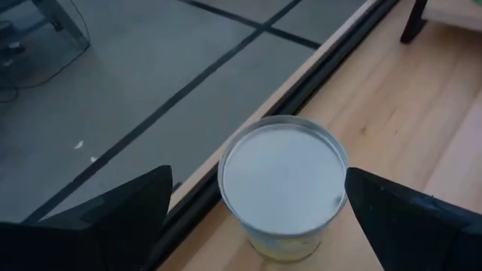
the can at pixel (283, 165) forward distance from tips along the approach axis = 1.4cm
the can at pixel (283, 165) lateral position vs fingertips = Right by 1.0cm
